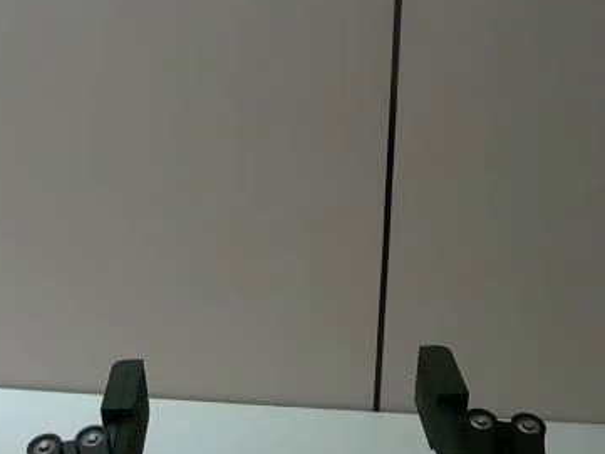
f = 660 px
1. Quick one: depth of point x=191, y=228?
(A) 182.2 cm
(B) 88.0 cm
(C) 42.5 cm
(C)
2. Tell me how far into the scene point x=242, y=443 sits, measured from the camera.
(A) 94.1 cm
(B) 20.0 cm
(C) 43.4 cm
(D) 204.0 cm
(C)
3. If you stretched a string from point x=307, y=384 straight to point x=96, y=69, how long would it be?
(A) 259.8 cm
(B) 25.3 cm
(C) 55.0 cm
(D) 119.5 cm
(B)
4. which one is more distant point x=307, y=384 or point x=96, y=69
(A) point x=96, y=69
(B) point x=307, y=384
(B)
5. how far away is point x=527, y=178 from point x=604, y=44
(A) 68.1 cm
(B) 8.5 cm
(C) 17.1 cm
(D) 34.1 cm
(B)
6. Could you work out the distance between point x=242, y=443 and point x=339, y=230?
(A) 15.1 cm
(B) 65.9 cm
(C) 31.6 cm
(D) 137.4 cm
(A)
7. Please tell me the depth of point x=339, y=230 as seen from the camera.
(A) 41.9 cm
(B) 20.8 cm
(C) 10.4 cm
(A)
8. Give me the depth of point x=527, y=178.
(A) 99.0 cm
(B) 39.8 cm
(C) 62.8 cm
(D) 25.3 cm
(B)
